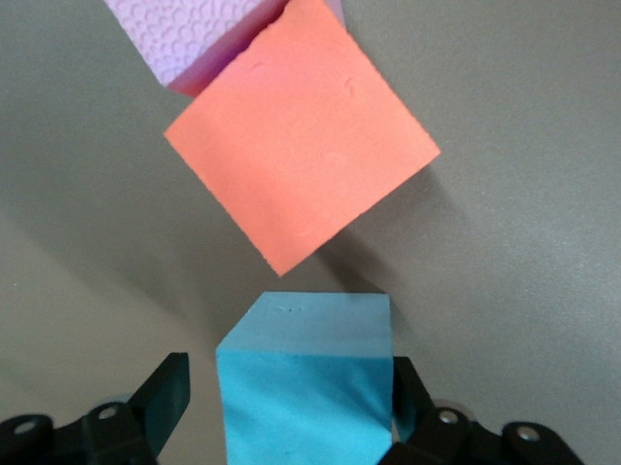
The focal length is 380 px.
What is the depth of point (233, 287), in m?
0.191
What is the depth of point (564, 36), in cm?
14.4
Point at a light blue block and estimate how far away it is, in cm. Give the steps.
Pixel: (305, 362)
Edges: (219, 378), (391, 378)
Apparent size = 391 - 219 = 172 px
Real size ≈ 5.7 cm
Depth = focal length * real size / apparent size = 380 * 5.7 / 172 = 12.6 cm
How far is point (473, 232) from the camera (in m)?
0.164
